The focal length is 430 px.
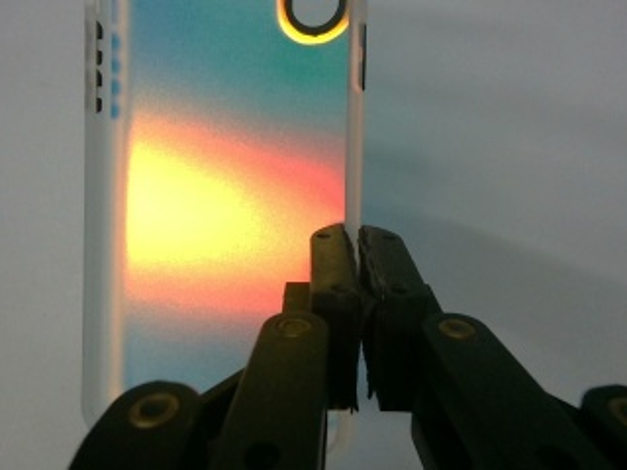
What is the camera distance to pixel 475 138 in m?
0.155

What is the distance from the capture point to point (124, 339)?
0.096 metres

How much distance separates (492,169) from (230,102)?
0.101m

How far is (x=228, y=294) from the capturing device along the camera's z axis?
9.5 centimetres

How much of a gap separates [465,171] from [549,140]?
0.100 ft

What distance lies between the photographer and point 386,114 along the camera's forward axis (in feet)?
0.538

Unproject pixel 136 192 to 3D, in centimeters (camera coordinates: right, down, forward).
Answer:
(-3.9, -0.9, 9.5)

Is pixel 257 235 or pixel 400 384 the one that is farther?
pixel 257 235

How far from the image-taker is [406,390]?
70mm

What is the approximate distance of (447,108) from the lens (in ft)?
0.522

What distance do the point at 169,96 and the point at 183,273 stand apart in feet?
0.128

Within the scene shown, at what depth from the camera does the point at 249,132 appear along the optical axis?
92 millimetres

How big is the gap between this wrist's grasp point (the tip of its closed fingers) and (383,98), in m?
0.082

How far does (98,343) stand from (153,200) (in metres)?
0.036

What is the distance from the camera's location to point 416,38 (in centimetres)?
16.7

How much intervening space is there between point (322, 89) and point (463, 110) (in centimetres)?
8.6

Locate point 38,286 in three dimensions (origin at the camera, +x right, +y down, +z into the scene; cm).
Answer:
(-11.9, 2.3, 18.5)

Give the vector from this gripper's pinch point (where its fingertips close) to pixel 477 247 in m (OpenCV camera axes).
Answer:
(0.047, -0.002, 0.036)

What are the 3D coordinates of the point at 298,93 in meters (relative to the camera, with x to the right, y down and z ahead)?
(-0.003, -0.031, 0.092)

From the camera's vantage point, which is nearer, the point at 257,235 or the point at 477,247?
the point at 257,235

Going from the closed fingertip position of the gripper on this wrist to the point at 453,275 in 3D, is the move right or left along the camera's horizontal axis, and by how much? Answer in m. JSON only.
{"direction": "right", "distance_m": 0.039}

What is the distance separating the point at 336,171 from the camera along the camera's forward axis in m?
0.092

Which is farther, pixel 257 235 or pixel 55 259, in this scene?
pixel 55 259

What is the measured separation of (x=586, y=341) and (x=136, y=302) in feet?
0.442

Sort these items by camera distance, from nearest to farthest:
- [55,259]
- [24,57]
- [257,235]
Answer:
[257,235] < [55,259] < [24,57]

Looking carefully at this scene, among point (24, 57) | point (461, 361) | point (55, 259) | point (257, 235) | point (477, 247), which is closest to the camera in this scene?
point (461, 361)

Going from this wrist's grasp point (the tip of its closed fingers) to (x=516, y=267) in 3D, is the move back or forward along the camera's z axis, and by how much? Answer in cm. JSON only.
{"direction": "forward", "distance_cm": 3.1}
